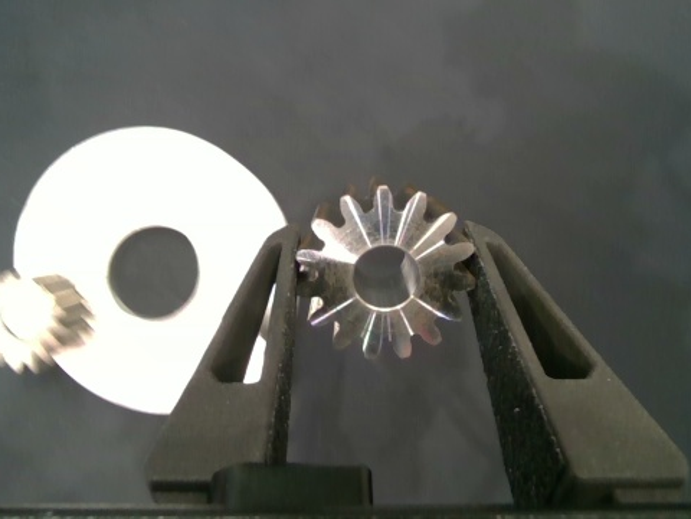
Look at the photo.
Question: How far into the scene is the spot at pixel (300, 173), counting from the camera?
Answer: about 23.0 cm

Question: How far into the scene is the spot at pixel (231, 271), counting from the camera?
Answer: about 22.9 cm

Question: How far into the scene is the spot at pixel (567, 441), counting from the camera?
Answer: about 6.7 cm

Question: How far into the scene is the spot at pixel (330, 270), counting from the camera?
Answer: about 10.6 cm

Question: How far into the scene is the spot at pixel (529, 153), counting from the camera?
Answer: about 22.8 cm

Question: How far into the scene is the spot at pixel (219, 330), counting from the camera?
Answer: about 8.6 cm

